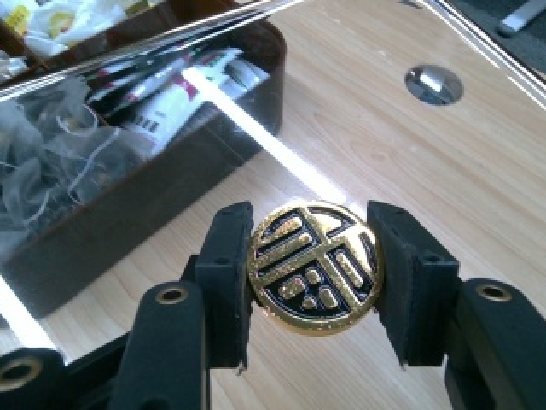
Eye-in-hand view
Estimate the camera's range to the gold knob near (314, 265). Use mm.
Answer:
87 millimetres
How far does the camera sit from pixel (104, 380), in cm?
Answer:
6 centimetres
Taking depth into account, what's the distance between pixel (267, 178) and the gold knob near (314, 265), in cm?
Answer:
18 centimetres
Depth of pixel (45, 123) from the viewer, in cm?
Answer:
22 centimetres
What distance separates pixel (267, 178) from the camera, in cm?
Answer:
27 centimetres
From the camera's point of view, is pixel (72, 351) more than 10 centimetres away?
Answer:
Yes
